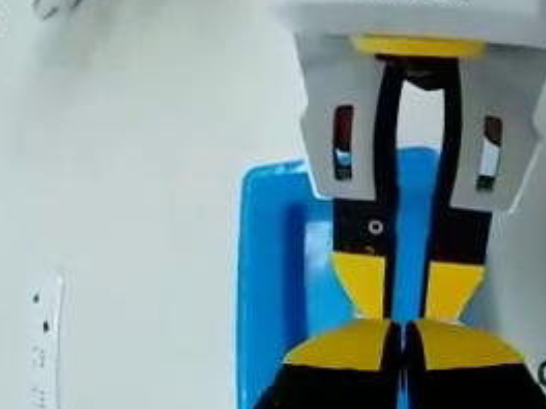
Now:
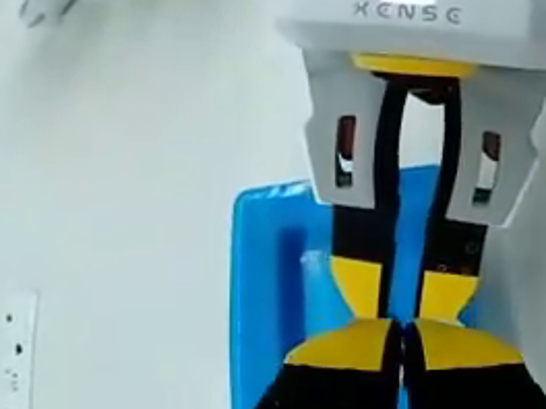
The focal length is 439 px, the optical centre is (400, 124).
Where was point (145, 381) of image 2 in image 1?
[162, 352]
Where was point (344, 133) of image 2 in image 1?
[341, 124]
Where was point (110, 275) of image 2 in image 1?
[129, 255]
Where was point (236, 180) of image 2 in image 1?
[244, 161]
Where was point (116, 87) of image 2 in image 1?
[130, 77]
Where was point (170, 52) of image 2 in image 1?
[181, 42]
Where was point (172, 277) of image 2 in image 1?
[187, 255]
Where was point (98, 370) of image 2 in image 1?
[118, 344]
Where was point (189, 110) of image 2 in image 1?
[200, 97]
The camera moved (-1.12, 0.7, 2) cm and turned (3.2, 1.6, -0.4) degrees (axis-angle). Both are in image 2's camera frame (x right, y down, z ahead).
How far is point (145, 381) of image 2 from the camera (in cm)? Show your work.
Same point in image 1: (162, 352)
Lens distortion: too large to triangulate
Estimated depth ≈ 21.9 cm
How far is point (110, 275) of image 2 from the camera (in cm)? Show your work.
Same point in image 1: (129, 255)
Lens distortion: too large to triangulate
Estimated depth ≈ 26.3 cm
